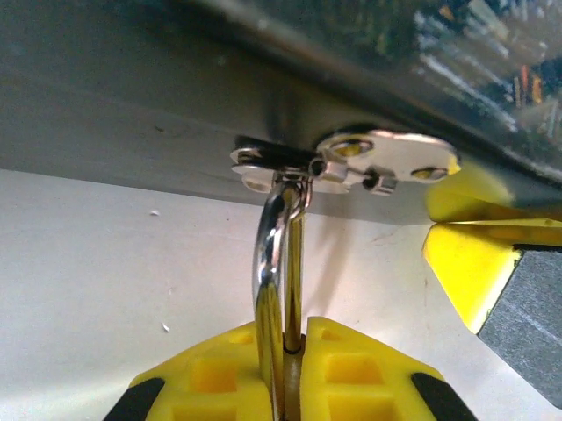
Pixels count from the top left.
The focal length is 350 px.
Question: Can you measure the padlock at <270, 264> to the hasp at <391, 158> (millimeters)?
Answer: 26 mm

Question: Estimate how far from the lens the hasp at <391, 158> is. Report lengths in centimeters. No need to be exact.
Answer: 5 cm

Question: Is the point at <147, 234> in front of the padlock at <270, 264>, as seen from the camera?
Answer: No

